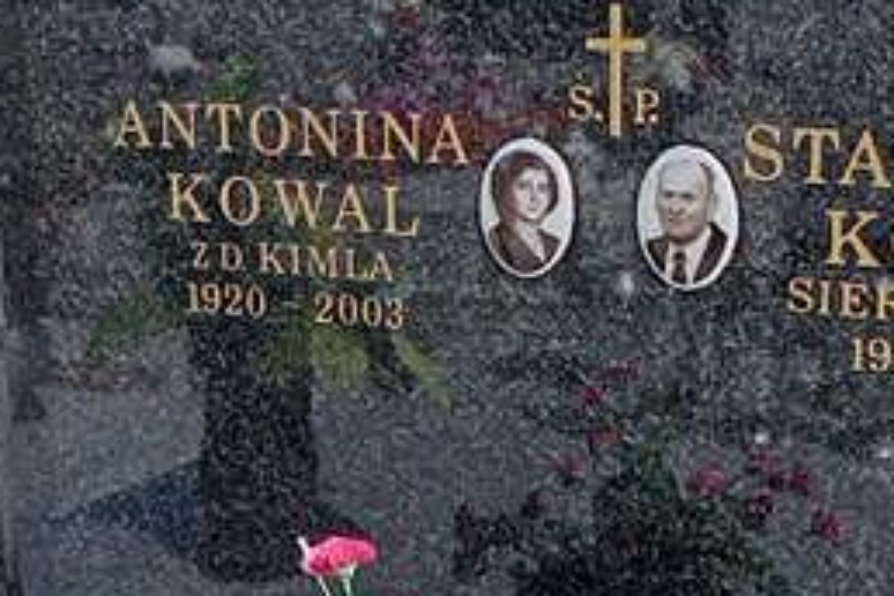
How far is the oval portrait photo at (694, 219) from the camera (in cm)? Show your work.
Opposite edges: (687, 146), (687, 292)
True span: about 12.6 cm
Apparent span = 292 - 146 = 146 px
Focal length: about 1790 px
Depth = focal length * true span / apparent span = 1790 * 12.6 / 146 = 154.5 cm
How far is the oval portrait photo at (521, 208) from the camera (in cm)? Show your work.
Opposite edges: (528, 138), (528, 279)
True span: about 12.6 cm
Apparent span = 279 - 138 = 141 px
Depth = focal length * true span / apparent span = 1790 * 12.6 / 141 = 160.0 cm
